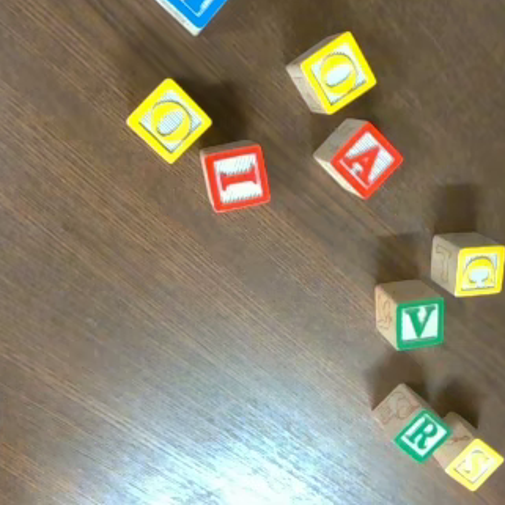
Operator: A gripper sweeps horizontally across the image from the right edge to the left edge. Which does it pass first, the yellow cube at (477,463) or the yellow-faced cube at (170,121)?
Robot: the yellow cube
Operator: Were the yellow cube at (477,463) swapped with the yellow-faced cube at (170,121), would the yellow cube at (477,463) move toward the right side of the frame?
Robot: no
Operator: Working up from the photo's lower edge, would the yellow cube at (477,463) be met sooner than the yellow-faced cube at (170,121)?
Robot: yes
